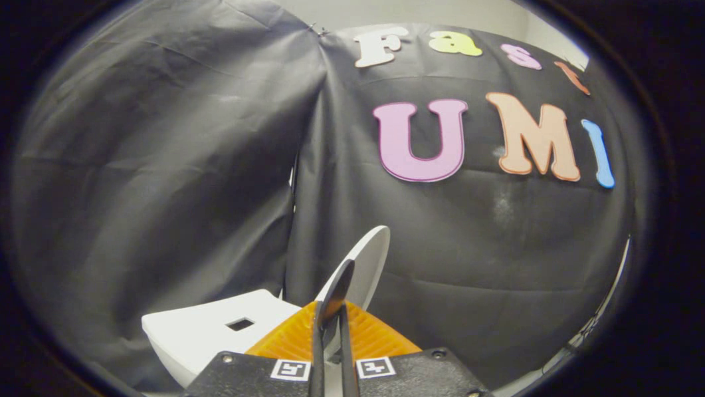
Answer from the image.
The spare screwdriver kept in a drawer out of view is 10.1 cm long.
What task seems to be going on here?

The gripper seems to be handling a thin white rounded piece beside a white object.

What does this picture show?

A fisheye view shows a gripper with orange fingers near a white object and a thin white rounded piece, with a black cloth backdrop carrying colourful letters behind them.

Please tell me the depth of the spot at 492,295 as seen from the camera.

0.421 m

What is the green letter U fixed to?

The U is pinkish purple, not green; it's on black cloth.

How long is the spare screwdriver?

The spare screwdriver is 10.1 cm long.

